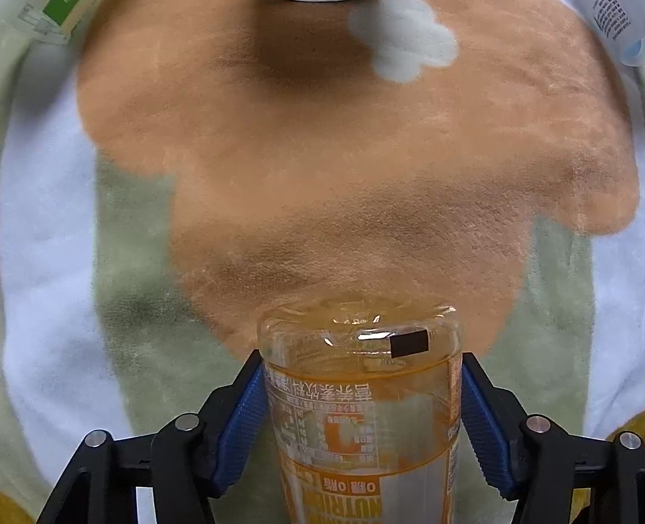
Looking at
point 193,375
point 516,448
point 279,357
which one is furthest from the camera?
point 193,375

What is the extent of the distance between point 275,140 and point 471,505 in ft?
0.546

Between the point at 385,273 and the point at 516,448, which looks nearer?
the point at 516,448

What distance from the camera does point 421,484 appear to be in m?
0.071

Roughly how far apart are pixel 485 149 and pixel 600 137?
0.222ft

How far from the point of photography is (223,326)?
0.105m

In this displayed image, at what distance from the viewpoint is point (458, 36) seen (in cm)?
10.0

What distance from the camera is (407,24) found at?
100 millimetres

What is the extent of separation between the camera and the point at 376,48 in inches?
3.95

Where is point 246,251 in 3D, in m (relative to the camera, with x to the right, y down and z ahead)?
(-0.024, -0.003, 0.102)

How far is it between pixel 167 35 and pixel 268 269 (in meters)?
0.095

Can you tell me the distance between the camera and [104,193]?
0.312 feet

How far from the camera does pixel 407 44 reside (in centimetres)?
10.0

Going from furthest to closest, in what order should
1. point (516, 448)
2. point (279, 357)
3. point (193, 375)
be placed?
point (193, 375) > point (279, 357) > point (516, 448)

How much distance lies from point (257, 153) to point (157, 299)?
5.6 centimetres

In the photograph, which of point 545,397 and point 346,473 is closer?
point 346,473

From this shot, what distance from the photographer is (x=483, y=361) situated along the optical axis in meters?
0.109

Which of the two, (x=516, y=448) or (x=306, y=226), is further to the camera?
(x=306, y=226)

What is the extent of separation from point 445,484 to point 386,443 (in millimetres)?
29

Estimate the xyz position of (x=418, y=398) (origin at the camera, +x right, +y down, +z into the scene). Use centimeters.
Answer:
(2.2, 3.3, 7.4)

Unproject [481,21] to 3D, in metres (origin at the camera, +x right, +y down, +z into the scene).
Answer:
(0.060, -0.098, 0.099)

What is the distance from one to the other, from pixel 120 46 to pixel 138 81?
0.074 feet

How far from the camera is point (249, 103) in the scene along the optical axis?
3.90 inches
